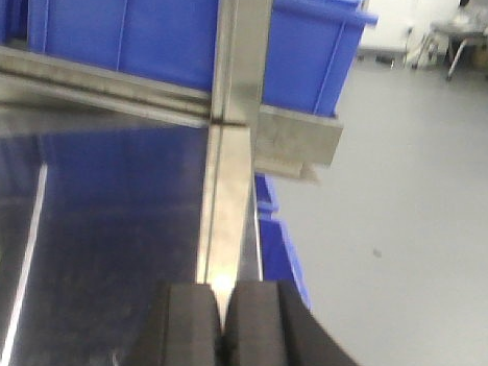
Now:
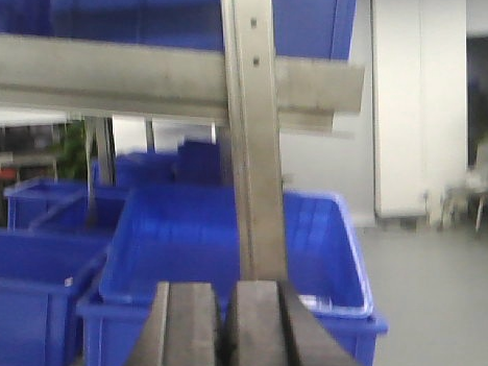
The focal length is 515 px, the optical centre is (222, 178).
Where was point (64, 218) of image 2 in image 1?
out of view
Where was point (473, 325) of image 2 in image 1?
[428, 146]
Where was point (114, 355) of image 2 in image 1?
[63, 5]
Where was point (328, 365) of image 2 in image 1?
on the gripper
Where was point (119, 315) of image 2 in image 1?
out of view
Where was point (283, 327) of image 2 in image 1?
on the gripper
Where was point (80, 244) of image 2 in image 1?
out of view
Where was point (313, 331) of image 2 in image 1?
on the gripper
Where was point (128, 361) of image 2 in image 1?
on the gripper
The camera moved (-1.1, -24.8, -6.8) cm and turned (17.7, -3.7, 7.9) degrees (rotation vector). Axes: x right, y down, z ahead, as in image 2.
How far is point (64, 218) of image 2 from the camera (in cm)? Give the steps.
Match in image 1: out of view, so can't triangulate
Estimated depth ≈ 138.1 cm
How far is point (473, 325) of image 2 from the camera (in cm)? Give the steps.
Match in image 1: (428, 146)
Lens distortion: small
With the camera's turn undone = (428, 146) rotated by (-17.7, 3.7, -7.9) degrees = (477, 276)
Disparity in y = 276 − 325 = -49 px
Pixels from centre = 276 − 178 = 98 px
Depth = (focal length × move down − pixels from centre × move ahead) / disparity = (515 × (-24.8) − 98 × (-6.8)) / (-49) = (-12772 − (-666.4)) / (-49) = -12105.6 / (-49) = 247.1 cm
